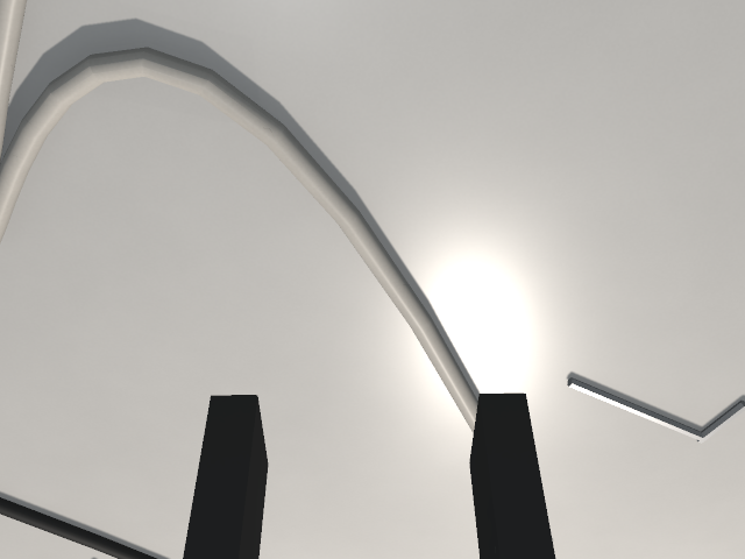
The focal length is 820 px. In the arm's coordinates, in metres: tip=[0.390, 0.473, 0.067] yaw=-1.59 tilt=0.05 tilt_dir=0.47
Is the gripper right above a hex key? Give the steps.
Hex key: at (658, 417)
Spot straight below the gripper: (376, 149)
Error right in the image ≈ 0.093 m
Error up in the image ≈ -0.101 m
Image right, in the arm's axes = (cos(yaw), sin(yaw)) = (cos(-1.59), sin(-1.59)) = (-0.019, -1.000)
Image up, in the arm's axes = (-sin(yaw), cos(yaw)) = (1.000, -0.019)
Move = error right × image right + error up × image up = 0.093 × (-0.019, -1.000) + (-0.101) × (1.000, -0.019) = (-0.103, -0.091) m
Target = tip + move = (0.390, 0.473) + (-0.103, -0.091) = (0.287, 0.382) m
Length of the move = √((-0.103)² + (-0.091)²) = 0.137 m
Lined up (within 0.02 m)? 0.137 ≥ 0.02, so no
